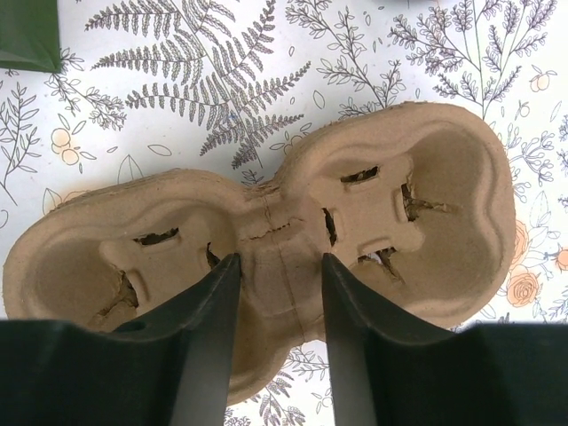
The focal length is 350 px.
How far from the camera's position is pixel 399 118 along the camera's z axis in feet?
0.454

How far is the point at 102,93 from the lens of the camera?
178 mm

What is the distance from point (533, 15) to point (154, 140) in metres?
0.234

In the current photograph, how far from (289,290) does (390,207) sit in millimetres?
75

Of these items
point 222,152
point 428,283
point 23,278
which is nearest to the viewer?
point 23,278

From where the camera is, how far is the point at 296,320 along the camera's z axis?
153mm

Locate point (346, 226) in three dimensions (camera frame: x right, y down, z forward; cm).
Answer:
(3.3, 0.5, 18.4)

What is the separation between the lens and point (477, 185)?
153 mm

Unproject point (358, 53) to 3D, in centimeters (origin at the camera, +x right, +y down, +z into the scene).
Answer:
(4.1, -9.2, 19.4)

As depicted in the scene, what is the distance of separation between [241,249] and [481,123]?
0.113m

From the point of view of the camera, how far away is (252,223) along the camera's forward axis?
0.144 meters

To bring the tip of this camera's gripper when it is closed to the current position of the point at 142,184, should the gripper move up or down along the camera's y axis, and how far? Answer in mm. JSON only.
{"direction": "up", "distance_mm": 32}

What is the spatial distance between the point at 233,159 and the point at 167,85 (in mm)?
51

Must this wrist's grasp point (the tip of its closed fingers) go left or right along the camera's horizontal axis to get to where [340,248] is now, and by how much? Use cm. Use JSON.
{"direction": "right", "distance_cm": 3.1}

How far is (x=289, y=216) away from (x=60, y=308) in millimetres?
103

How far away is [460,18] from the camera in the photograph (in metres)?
0.199

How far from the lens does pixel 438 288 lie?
0.171 metres

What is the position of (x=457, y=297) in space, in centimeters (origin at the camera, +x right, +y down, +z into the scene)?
(8.3, 3.9, 16.6)

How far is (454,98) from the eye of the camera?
21.0 cm

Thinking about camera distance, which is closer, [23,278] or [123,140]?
[23,278]

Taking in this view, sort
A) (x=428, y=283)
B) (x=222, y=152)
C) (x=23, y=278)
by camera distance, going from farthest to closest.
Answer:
(x=222, y=152) > (x=428, y=283) > (x=23, y=278)

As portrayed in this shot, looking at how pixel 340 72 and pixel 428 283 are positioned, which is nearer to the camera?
pixel 428 283

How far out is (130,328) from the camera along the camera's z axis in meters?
0.072

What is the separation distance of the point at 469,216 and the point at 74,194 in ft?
0.661

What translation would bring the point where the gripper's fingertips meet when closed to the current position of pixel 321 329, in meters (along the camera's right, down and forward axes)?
(0.018, 0.031, 0.007)

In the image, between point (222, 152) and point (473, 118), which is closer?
point (473, 118)

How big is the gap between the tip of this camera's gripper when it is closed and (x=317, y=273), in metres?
0.016
